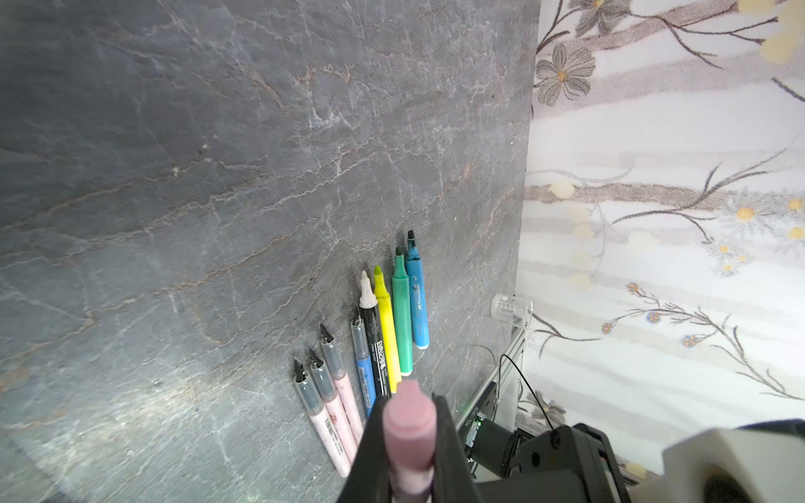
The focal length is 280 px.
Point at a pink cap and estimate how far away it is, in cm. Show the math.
Position in the image: (409, 413)
Endpoints: (383, 436), (435, 436)
Size in pixels = 435 - 383 = 52 px
Actual size ≈ 1.2 cm
Depth = focal length * actual size / size in pixels = 280 * 1.2 / 52 = 6.5 cm
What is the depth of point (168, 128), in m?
0.12
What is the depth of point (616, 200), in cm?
54.1
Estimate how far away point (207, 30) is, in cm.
12.3
